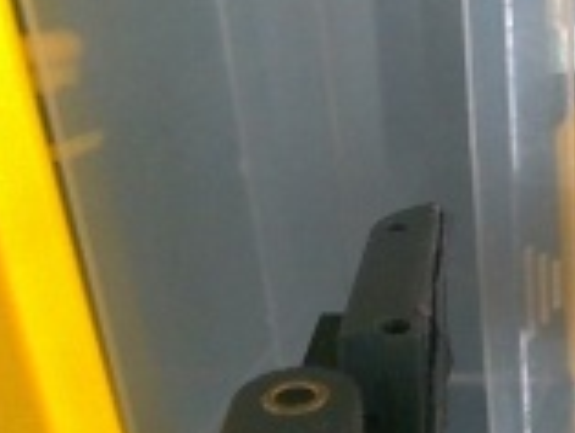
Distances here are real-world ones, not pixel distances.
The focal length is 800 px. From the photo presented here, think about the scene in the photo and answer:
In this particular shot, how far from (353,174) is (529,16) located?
0.101ft

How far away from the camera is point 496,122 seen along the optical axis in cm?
8.2

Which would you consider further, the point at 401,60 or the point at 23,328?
the point at 23,328

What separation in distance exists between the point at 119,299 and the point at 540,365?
0.201 feet

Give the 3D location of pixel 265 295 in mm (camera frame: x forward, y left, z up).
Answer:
(111, 2, -11)

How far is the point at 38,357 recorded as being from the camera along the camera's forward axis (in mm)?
130

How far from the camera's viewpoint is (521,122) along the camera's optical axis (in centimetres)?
8.2

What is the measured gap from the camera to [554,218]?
85 mm

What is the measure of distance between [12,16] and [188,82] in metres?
0.037

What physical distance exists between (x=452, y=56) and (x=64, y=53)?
0.057m

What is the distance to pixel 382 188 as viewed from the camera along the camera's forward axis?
0.325 feet

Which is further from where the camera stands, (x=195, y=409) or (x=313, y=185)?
(x=195, y=409)

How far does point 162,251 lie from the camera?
11.3 centimetres

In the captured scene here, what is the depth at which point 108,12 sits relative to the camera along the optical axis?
10.5 cm

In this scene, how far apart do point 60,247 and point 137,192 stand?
0.023m

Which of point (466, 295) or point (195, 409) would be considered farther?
point (195, 409)

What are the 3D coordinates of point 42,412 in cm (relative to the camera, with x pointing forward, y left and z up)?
(13.1, 3.6, -3.0)

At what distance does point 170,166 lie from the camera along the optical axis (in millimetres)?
108

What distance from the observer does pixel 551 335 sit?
3.49 inches

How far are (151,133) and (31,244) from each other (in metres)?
0.033

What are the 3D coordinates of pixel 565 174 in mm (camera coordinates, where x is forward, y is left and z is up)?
(84, -30, 5)
